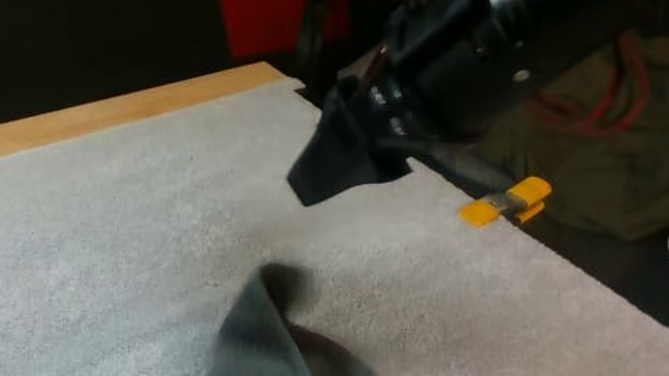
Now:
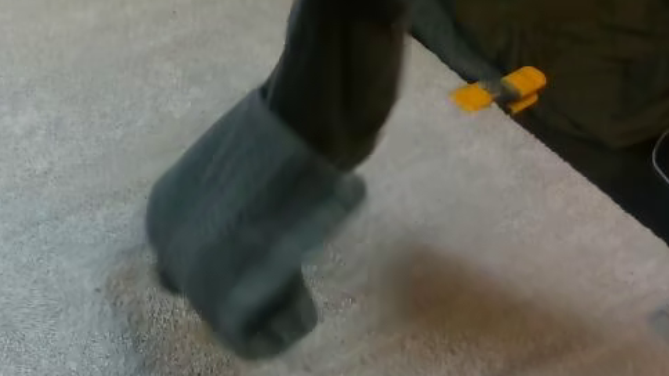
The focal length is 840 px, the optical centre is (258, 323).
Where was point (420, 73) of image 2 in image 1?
[427, 194]
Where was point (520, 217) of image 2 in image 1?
[538, 326]
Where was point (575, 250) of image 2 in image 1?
[596, 355]
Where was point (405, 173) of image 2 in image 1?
[421, 291]
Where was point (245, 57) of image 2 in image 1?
[260, 193]
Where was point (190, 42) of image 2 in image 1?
[207, 184]
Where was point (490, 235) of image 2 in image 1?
[509, 347]
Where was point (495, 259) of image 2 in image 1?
[517, 370]
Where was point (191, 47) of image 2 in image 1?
[209, 189]
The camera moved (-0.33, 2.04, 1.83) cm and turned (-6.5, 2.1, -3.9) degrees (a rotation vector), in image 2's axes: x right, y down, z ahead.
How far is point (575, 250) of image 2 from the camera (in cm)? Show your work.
Match in image 1: (596, 355)
Lens distortion: small
With the camera's turn undone = (596, 355) rotated by (6.5, -2.1, 3.9) degrees = (561, 281)
Shift in y = 281 - 250 = 31 px
Pixels from centre = 281 - 323 = -42 px
Depth = (focal length × move down - pixels from centre × move ahead) / shift = (840 × 2.04 - (-42) × 1.83) / 31 = (1713.6 - (-76.86)) / 31 = 1790.46 / 31 = 57.8 cm
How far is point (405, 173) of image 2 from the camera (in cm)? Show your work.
Match in image 1: (421, 291)
Lens distortion: small
With the camera's turn undone = (421, 291) rotated by (6.5, -2.1, 3.9) degrees = (396, 206)
Shift in y = 206 - 173 = 33 px
Pixels from centre = 206 - 323 = -117 px
Depth = (focal length × move down - pixels from centre × move ahead) / shift = (840 × 2.04 - (-117) × 1.83) / 33 = (1713.6 - (-214.11)) / 33 = 1927.71 / 33 = 58.4 cm
